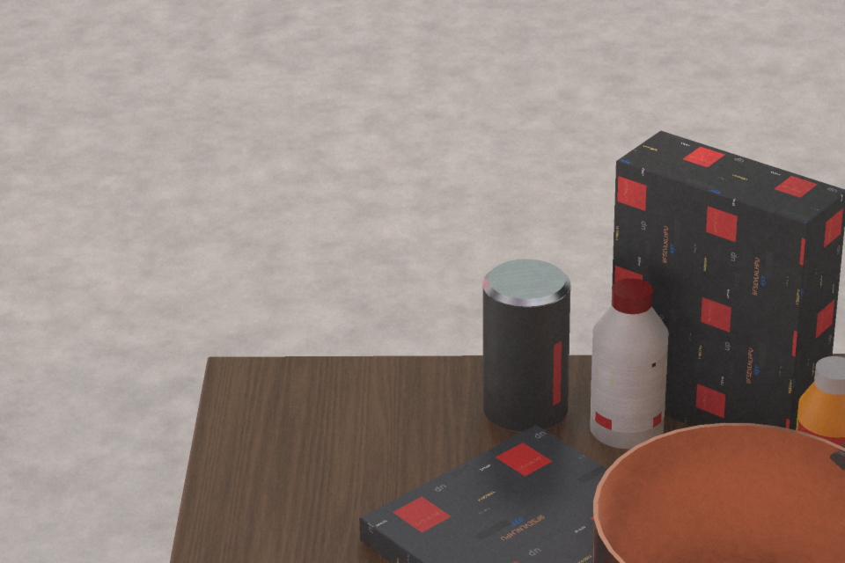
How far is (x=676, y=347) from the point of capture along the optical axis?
1.649m

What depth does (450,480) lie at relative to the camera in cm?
158.4

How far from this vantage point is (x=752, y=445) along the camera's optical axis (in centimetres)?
148.2

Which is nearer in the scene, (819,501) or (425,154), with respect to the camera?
(819,501)

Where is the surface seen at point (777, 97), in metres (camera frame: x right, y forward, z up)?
(0.657, 4.025, 0.341)

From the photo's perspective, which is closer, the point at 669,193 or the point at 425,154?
the point at 669,193

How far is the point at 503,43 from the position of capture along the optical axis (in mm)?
4245

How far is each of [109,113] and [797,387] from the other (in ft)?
8.493

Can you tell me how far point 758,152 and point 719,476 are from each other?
7.885 ft

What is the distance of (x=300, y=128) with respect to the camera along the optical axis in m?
3.949

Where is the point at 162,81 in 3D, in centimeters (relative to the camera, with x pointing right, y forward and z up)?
(-49.4, 412.7, 38.0)

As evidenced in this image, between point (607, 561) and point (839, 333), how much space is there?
2.034 metres

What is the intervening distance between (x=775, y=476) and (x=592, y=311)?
1.910 m

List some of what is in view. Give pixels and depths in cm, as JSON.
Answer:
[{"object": "bottle", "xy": [628, 368], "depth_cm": 161.3}, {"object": "can", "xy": [525, 345], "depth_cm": 162.3}]

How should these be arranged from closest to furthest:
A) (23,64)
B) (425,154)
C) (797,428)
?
(797,428) → (425,154) → (23,64)

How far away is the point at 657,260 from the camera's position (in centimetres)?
162.3

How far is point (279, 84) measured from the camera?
4109 mm

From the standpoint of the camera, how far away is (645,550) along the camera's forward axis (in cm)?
150.4
